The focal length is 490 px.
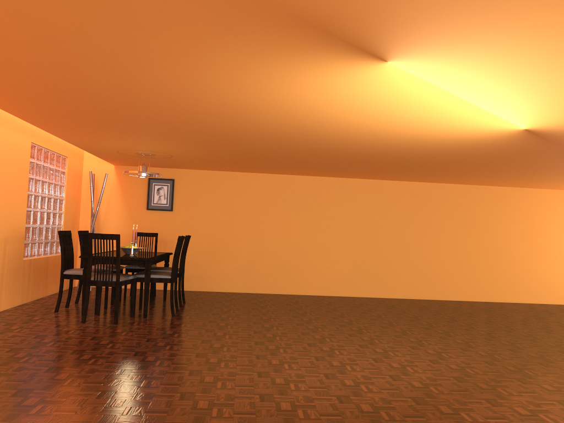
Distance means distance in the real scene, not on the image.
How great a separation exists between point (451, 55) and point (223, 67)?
1.10 metres

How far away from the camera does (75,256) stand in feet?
22.0

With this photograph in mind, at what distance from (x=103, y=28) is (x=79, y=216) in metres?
5.22

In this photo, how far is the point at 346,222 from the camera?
7.09 m

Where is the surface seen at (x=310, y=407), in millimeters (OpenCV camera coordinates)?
(145, 1002, 2500)

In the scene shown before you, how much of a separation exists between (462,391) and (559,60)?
1877mm

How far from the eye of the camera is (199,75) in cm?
265

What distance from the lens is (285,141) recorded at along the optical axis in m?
4.45

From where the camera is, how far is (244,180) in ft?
23.0

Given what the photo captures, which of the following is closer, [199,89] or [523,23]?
[523,23]

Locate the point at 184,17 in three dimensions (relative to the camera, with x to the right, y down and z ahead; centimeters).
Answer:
(-38, -76, 192)

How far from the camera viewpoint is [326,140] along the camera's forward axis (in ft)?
14.1

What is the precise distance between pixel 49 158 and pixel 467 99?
15.5 ft

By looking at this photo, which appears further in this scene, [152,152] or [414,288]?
[414,288]

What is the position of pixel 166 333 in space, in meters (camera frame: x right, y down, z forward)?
(-0.96, 1.02, 4.07)

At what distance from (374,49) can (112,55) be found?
1.26 meters

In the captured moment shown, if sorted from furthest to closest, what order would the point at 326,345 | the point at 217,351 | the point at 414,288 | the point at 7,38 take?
the point at 414,288
the point at 326,345
the point at 217,351
the point at 7,38

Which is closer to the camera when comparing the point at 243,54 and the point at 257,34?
the point at 257,34

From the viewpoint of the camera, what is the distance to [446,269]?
7175mm

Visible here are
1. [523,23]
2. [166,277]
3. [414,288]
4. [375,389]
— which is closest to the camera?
[523,23]

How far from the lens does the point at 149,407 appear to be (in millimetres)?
2390

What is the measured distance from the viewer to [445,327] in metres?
4.95

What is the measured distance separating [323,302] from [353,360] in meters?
2.90
